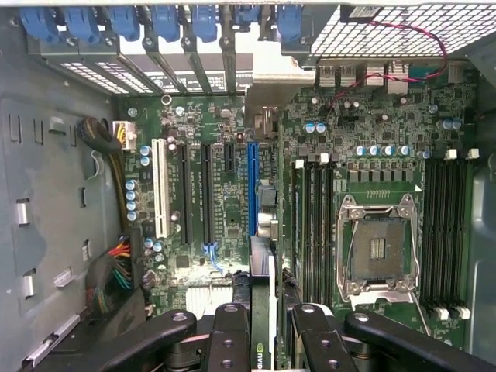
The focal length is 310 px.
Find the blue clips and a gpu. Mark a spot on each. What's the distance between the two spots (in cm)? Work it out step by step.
Blue clips: pixel (165, 22), depth ≈ 14.6 cm
Gpu: pixel (270, 268), depth ≈ 13.6 cm
Offset across the image ≈ 12.6 cm
Depth offset = 14.6 − 13.6 = 1.0 cm
Total distance = √(offset across the image² + depth offset²) = √(12.6² + 1.0²) = 12.6 cm
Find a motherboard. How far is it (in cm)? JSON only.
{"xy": [224, 218], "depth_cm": 27.8}
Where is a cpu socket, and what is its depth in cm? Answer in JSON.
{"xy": [377, 249], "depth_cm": 28.5}
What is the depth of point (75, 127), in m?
0.208
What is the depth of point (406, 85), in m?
0.244
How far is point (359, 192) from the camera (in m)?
0.280
